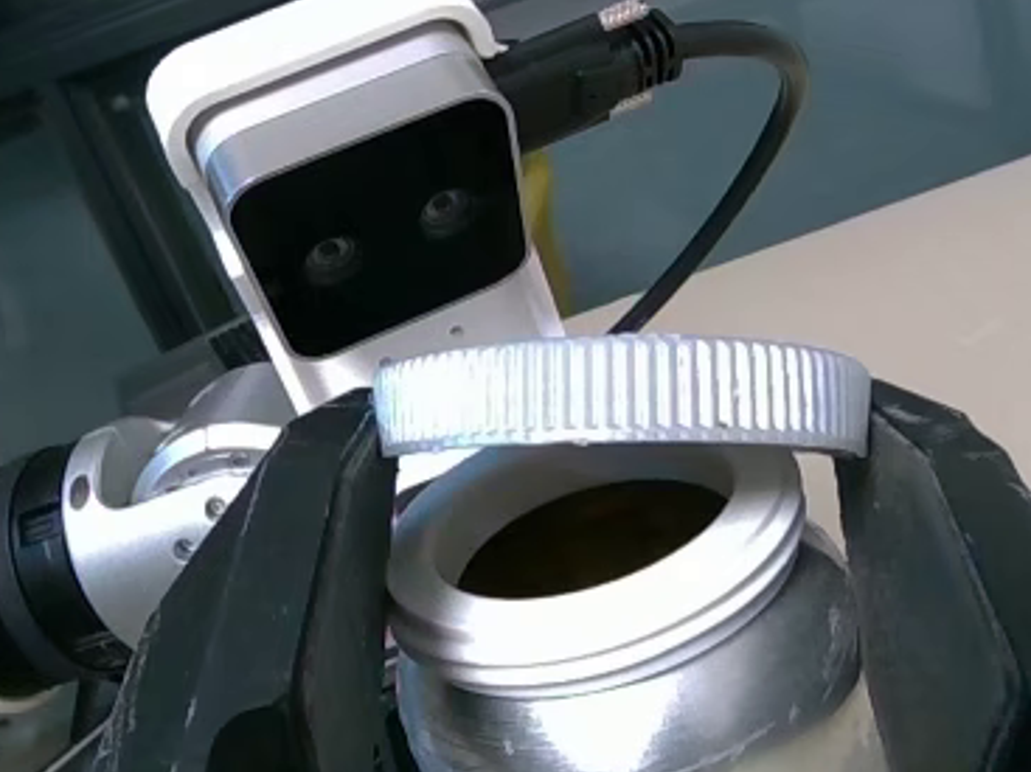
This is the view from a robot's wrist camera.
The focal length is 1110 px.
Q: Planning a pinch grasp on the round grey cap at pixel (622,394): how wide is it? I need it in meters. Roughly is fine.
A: Close to 0.01 m.
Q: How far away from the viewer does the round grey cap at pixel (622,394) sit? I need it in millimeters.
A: 115 mm, roughly.
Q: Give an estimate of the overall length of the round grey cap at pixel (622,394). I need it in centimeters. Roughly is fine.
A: Looks like 5 cm.
